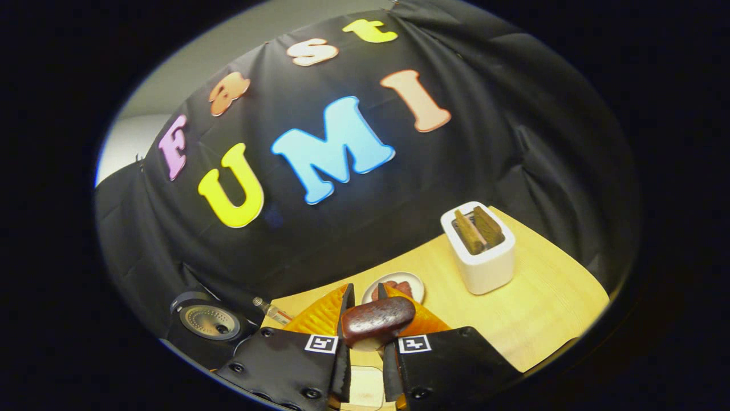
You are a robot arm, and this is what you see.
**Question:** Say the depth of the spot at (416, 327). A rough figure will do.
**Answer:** 7 cm

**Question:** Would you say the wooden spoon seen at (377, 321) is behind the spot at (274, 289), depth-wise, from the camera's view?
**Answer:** Nope

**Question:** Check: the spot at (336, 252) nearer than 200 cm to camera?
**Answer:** Yep

